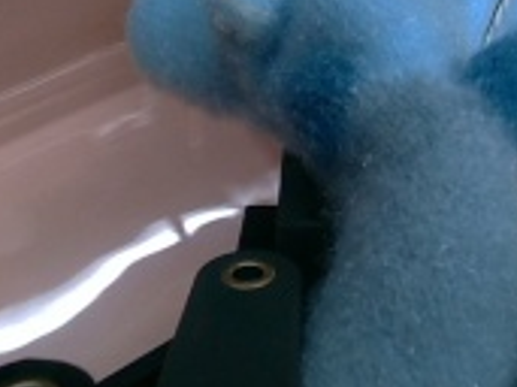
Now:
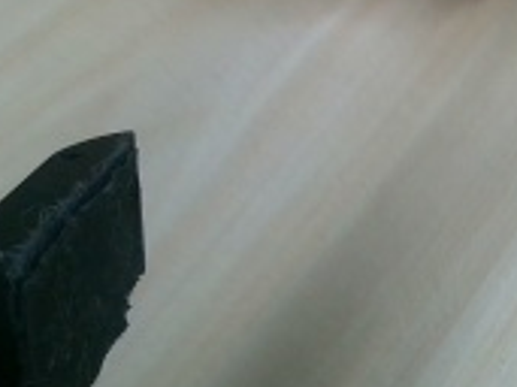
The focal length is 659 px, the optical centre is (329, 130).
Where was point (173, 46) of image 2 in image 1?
out of view
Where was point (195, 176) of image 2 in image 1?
out of view
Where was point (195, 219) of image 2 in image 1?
out of view
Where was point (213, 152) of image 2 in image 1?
out of view
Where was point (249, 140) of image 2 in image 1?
out of view
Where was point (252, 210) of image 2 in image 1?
out of view
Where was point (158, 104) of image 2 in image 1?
out of view
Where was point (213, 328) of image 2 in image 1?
out of view
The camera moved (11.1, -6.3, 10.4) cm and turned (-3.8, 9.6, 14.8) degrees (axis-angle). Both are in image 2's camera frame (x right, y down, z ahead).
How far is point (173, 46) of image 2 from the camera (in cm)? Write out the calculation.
In image 1: out of view, so can't triangulate
Depth ≈ 19.2 cm
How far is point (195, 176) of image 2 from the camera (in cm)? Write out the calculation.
In image 1: out of view, so can't triangulate
Depth ≈ 17.6 cm
